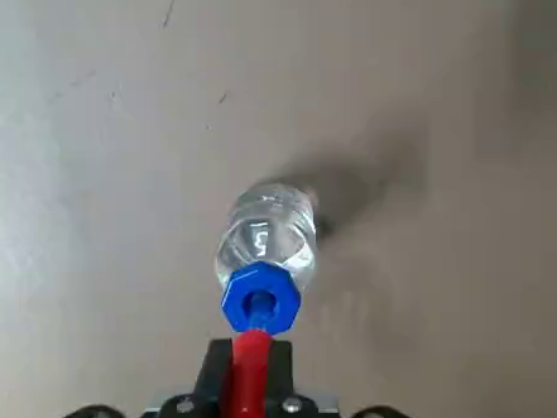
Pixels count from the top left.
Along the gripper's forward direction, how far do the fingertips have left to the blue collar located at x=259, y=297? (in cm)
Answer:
Approximately 7 cm.
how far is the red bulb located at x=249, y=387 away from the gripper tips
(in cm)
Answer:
About 2 cm straight-line.
